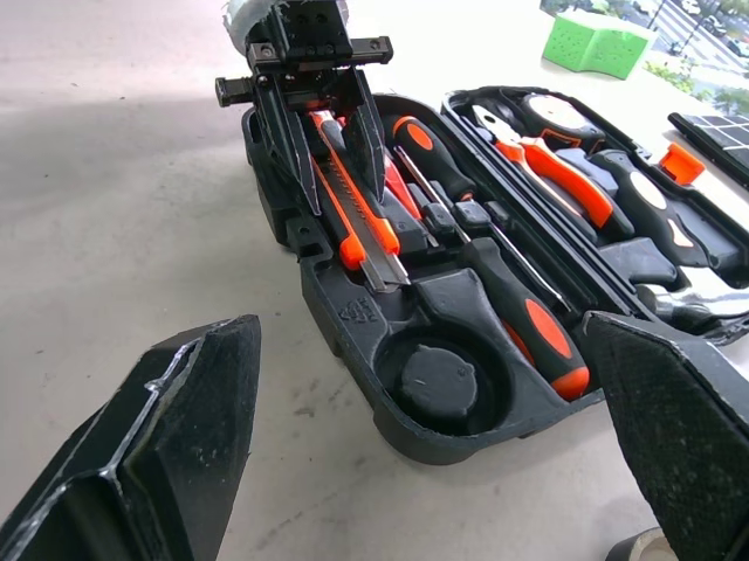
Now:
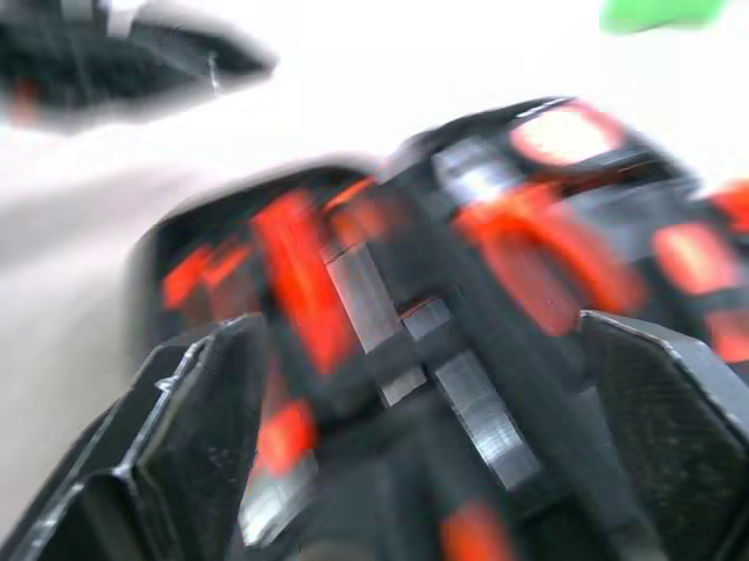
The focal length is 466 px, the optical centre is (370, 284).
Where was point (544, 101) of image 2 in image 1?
[544, 90]
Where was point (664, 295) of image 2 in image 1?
[637, 210]
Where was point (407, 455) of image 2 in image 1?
[484, 276]
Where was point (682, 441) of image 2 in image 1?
on the gripper
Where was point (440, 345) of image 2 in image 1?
[495, 218]
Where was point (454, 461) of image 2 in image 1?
[516, 283]
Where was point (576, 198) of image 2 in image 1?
[573, 150]
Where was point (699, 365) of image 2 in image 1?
on the gripper
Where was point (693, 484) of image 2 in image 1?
on the gripper
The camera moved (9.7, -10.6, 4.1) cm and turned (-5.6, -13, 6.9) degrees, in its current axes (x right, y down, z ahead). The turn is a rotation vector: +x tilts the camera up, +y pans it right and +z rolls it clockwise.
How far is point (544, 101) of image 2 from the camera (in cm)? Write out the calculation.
Same point in image 1: (544, 90)
Lens distortion: small
With the camera's turn undone = (544, 90) rotated by (5.6, 13, -6.9) degrees = (658, -24)
Shift in y = -24 - 101 = -125 px
Pixels from centre = -24 - 284 = -308 px
Depth = (focal length * move down - pixels from centre * move ahead) / shift = (466 * (-10.6) - (-308) * 4.1) / (-125) = (-4939.6 - (-1262.8)) / (-125) = -3676.8 / (-125) = 29.4 cm
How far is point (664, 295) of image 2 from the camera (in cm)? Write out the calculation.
Same point in image 1: (637, 210)
Lens distortion: small
With the camera's turn undone = (637, 210) rotated by (5.6, 13, -6.9) degrees = (795, 98)
Shift in y = 98 - 295 = -197 px
Pixels from centre = 98 - 284 = -186 px
Depth = (focal length * move down - pixels from centre * move ahead) / shift = (466 * (-10.6) - (-186) * 4.1) / (-197) = (-4939.6 - (-762.6)) / (-197) = -4177 / (-197) = 21.2 cm
